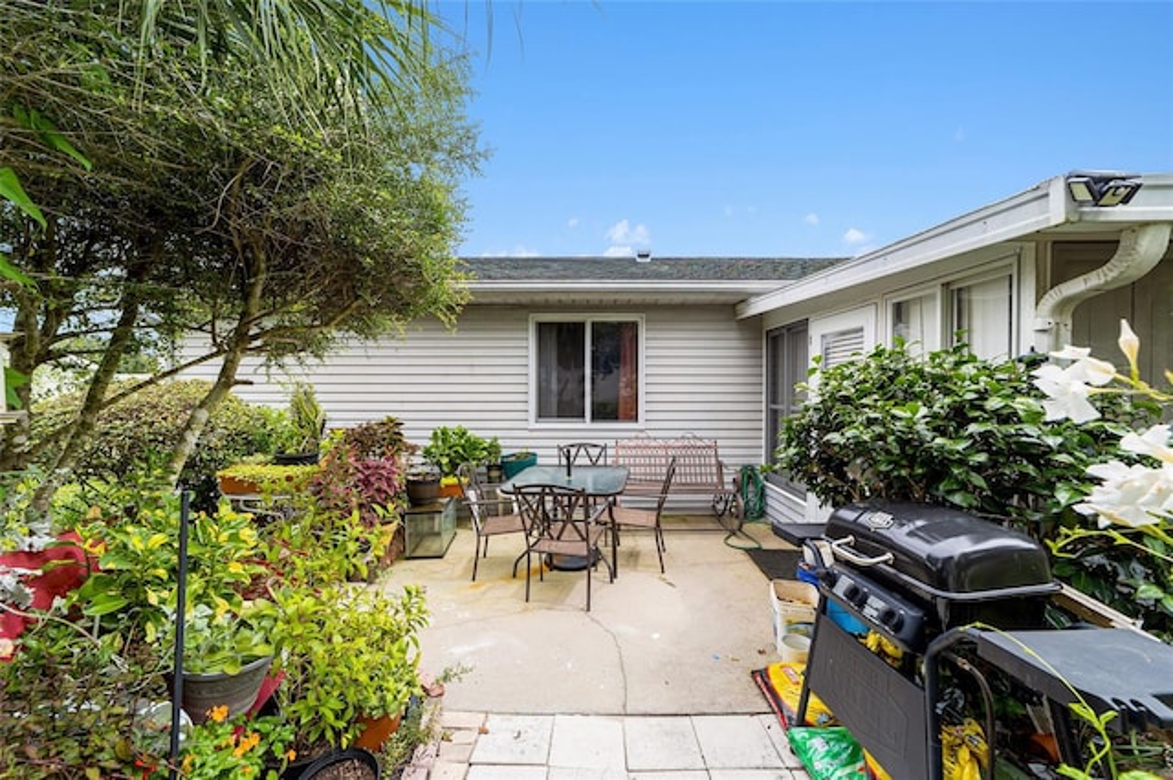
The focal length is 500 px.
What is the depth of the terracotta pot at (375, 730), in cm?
185.0
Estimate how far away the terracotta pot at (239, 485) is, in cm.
423.0
